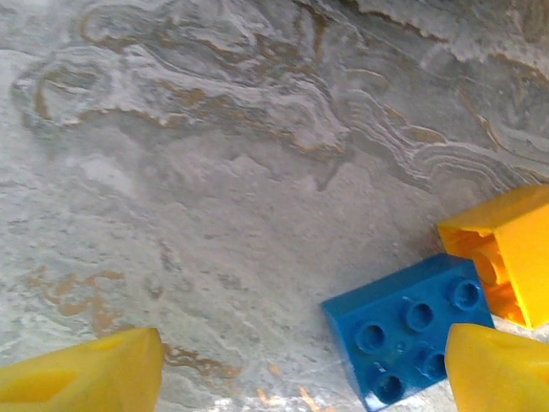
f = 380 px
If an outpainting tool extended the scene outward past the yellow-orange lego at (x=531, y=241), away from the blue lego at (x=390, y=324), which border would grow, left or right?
right
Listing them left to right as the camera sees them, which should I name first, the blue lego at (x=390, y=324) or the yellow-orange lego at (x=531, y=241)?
the blue lego
